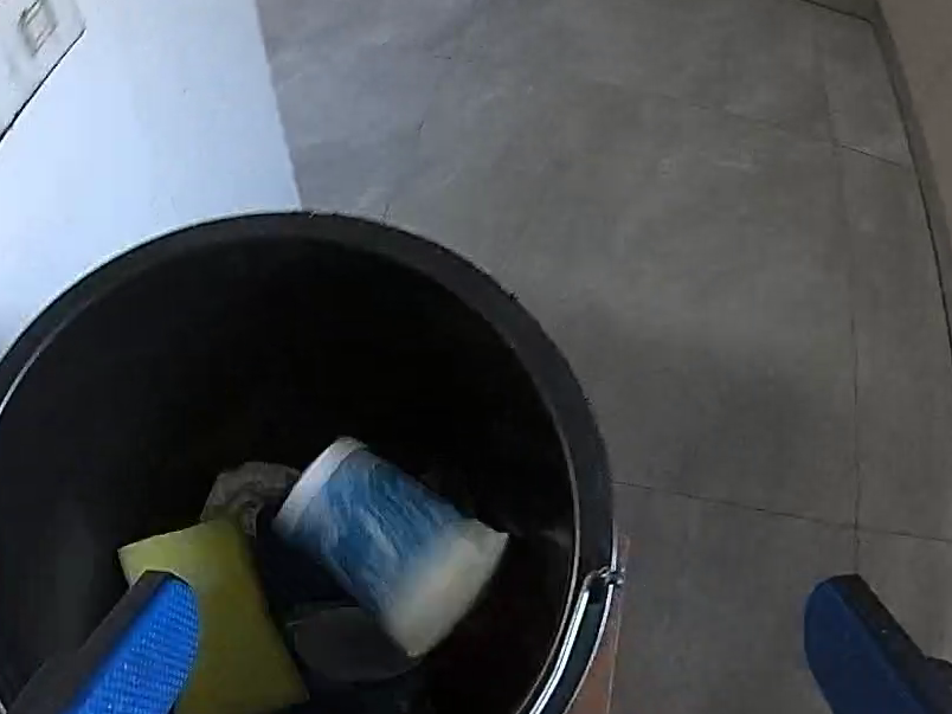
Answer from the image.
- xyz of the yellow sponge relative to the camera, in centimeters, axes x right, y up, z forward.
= (-12.5, -11.5, 30.8)
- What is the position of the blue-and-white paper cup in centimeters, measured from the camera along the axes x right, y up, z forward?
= (-4.7, -7.0, 29.3)
